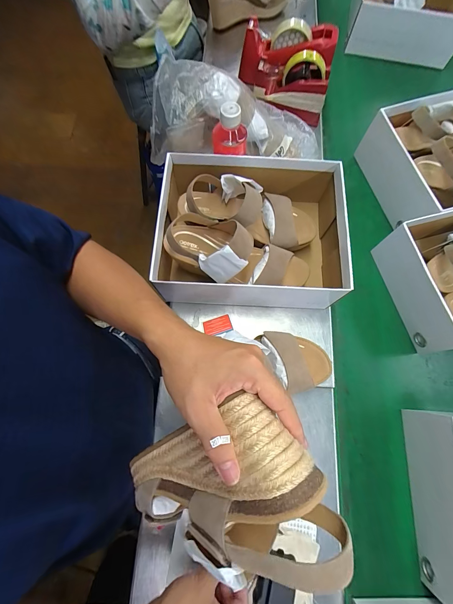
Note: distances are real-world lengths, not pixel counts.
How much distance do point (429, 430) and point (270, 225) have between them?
16.10 inches

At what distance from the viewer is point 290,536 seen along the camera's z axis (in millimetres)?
389

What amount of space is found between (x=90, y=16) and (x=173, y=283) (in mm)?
620

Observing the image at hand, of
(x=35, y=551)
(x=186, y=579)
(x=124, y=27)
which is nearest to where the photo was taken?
(x=35, y=551)

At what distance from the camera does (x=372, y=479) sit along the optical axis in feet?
1.408

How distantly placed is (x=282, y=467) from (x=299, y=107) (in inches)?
26.88

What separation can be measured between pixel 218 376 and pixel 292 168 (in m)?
0.410

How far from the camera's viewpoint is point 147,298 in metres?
0.273

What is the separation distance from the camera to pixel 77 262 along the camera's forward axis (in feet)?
0.966

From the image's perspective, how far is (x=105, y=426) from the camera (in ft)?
0.941

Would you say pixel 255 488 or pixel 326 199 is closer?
pixel 255 488

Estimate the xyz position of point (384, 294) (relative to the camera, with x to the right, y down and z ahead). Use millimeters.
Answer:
(308, -15, 521)

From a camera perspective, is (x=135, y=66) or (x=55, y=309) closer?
(x=55, y=309)

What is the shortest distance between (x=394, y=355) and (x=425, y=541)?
0.269 meters

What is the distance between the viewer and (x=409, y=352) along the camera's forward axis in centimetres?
49.1

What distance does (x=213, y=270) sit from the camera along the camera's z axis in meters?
0.410

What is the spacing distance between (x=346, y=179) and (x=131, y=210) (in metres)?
1.332

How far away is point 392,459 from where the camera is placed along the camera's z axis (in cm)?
44.2

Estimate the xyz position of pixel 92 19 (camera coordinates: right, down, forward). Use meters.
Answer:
(-0.278, -0.587, 0.556)

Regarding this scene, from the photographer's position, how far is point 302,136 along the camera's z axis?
53.2cm

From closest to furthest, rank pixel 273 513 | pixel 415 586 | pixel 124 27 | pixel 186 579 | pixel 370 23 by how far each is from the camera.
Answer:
pixel 273 513 → pixel 186 579 → pixel 415 586 → pixel 124 27 → pixel 370 23

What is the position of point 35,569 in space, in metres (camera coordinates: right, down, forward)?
(-0.153, 0.216, 0.220)

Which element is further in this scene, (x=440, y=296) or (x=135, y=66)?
(x=135, y=66)
